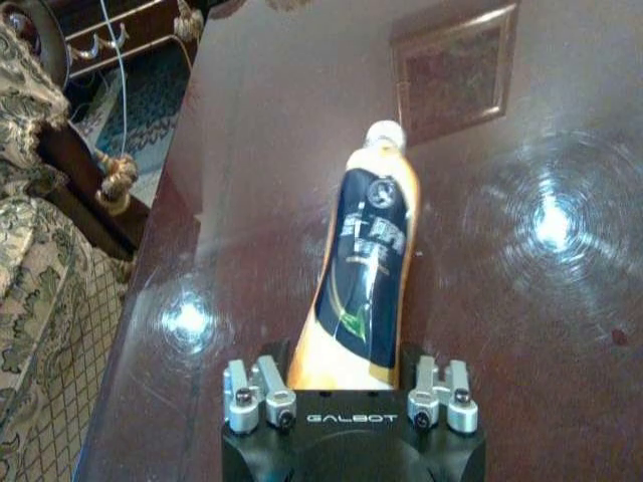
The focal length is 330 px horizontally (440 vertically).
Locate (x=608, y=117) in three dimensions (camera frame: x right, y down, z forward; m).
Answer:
(0.243, -0.081, 0.278)

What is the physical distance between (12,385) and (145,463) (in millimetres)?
451

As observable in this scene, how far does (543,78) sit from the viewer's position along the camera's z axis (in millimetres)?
322

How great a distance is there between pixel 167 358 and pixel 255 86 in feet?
1.008

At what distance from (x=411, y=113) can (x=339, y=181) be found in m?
0.099

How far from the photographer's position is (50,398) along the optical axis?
58.4cm

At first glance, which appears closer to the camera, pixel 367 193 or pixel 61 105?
pixel 367 193

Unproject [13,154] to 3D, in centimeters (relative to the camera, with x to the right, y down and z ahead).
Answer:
(-58.5, -12.6, 60.8)

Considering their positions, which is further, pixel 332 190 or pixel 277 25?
pixel 277 25

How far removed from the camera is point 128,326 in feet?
1.005

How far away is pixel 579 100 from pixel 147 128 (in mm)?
1641

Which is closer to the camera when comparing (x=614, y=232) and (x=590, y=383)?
(x=590, y=383)

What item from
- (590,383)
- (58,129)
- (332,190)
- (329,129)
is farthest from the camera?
(58,129)

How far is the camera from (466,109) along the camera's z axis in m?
0.328

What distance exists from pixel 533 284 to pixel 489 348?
5.0 cm

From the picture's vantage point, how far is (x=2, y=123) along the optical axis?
595mm

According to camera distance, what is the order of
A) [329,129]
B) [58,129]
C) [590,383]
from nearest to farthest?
[590,383]
[329,129]
[58,129]

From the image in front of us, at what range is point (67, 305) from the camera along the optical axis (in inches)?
24.25

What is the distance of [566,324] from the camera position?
0.209 meters

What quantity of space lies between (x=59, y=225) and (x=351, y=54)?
0.605 meters

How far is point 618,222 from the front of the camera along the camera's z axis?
0.232 metres

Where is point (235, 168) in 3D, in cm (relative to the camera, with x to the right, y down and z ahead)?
(-10.5, -6.7, 38.3)

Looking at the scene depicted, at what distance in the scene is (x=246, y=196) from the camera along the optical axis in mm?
352
